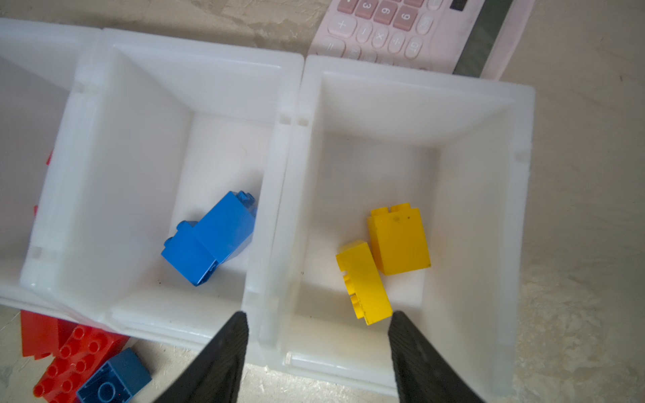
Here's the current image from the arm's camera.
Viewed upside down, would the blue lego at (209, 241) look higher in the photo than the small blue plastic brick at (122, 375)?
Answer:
no
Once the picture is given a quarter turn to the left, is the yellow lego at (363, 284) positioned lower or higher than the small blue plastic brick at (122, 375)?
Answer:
higher
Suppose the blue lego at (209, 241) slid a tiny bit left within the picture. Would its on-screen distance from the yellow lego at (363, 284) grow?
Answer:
yes
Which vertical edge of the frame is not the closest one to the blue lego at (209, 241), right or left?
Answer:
right
